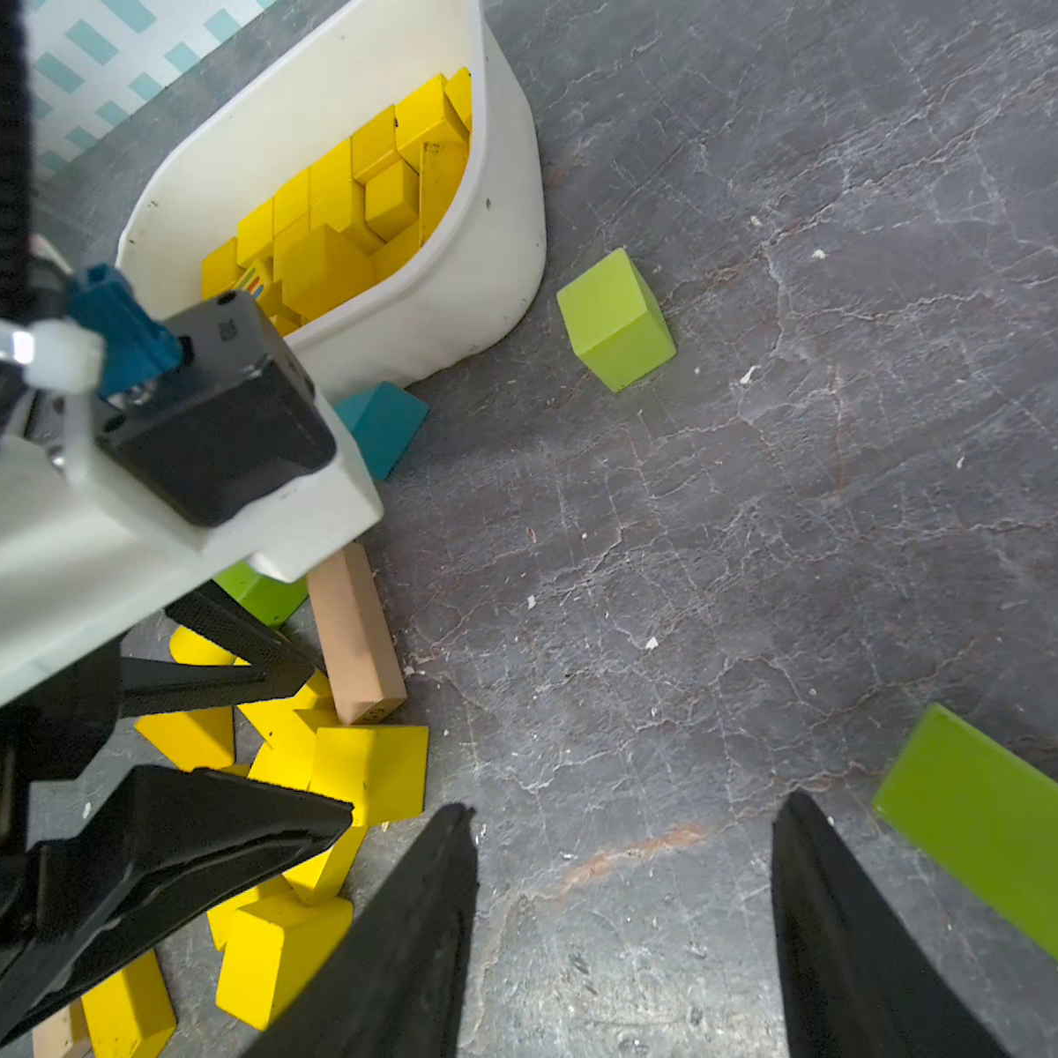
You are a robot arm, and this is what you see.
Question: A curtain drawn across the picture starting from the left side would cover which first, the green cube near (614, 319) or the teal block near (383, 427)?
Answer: The teal block

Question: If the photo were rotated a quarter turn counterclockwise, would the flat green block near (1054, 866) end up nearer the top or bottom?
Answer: Top

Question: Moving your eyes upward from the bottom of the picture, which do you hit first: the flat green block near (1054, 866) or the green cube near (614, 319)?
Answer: The flat green block

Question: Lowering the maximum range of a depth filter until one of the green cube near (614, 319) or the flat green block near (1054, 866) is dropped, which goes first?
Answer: The green cube

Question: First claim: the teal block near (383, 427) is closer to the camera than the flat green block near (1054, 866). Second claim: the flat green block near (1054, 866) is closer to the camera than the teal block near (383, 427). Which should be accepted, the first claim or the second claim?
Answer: The second claim

